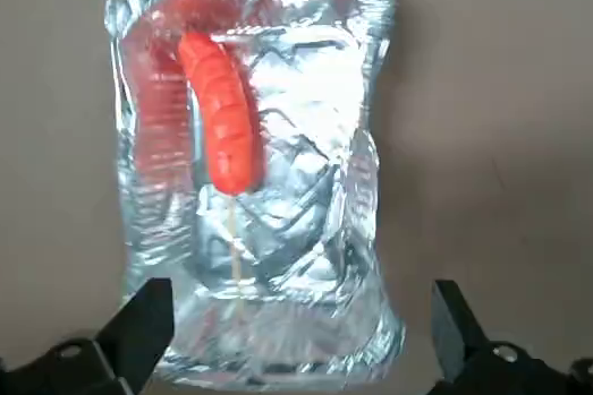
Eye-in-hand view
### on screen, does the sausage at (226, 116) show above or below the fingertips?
above

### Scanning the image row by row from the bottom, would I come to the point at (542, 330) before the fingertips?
yes

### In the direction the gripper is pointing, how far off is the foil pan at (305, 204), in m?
around 0.111 metres

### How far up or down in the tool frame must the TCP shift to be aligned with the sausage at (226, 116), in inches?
2.1 inches up

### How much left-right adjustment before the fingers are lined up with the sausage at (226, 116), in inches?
2.2 inches to the left

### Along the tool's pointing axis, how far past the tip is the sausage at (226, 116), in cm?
around 11.4 centimetres

